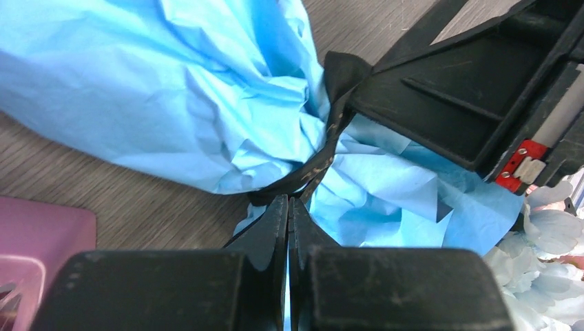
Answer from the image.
<question>To grab the pink metronome at (34, 234), do I steer left or right?</question>
<answer>Left</answer>
<question>Measure how far the blue paper wrap at (206, 103) is from the gripper's fingertips. Answer in cm. A rough figure will do.</question>
<answer>6 cm</answer>
<question>The black ribbon at (310, 169) is on the left or the right of the end effector?</question>
<answer>Right</answer>
